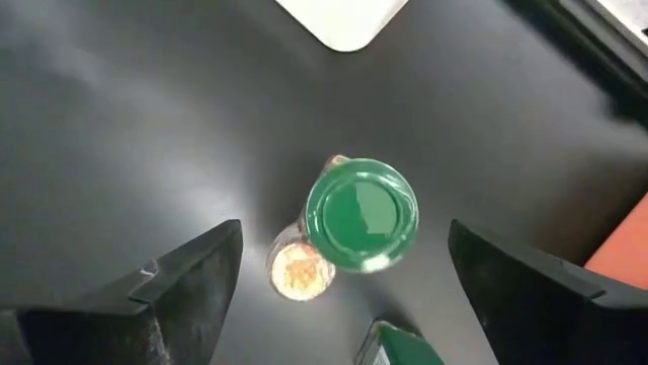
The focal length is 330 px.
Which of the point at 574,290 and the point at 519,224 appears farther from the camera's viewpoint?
the point at 519,224

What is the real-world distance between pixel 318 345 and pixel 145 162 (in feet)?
0.580

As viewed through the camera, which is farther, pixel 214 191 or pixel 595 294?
pixel 214 191

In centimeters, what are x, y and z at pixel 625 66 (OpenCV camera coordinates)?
(21.1, -7.9, 22.8)

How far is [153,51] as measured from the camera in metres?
0.231

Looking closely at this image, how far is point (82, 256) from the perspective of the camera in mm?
229

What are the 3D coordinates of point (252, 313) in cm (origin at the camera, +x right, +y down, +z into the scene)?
(-4.9, 9.4, 23.2)

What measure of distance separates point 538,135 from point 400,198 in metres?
0.173

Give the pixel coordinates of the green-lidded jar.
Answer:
(361, 215)

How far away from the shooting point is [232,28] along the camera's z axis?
233 millimetres

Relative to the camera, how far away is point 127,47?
0.231 m

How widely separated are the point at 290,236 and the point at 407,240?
0.282 ft

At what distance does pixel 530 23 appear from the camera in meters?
0.239

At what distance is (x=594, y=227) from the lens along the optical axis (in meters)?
0.236

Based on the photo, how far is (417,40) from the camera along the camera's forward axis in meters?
0.236

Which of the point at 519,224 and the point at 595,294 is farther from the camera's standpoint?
the point at 519,224

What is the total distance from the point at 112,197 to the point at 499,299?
24.2 cm

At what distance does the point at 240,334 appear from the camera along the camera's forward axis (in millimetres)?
231
